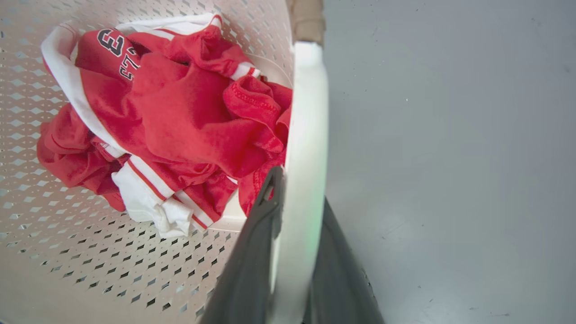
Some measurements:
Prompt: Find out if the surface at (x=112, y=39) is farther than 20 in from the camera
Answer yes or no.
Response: no

